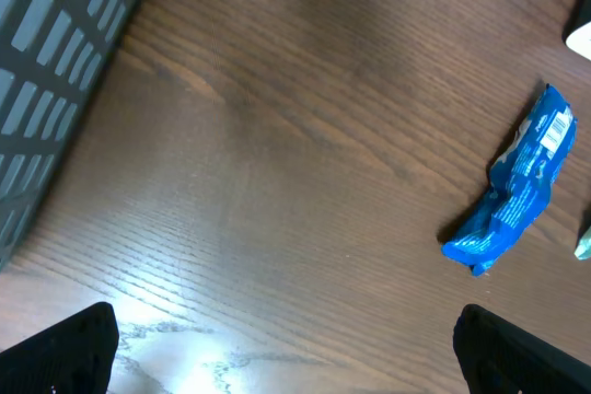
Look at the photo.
[request] Going 10 cm along the direction the fingers point: short of the blue packet located at (525, 170) still?
[reply] Yes
[request] How distant is the small barcode from the gripper fingertips in centimeters? Roughly is fine.
[reply] Approximately 33 cm
[request] The blue packet located at (525, 170), relative to the gripper: left side or right side?
[reply] Right
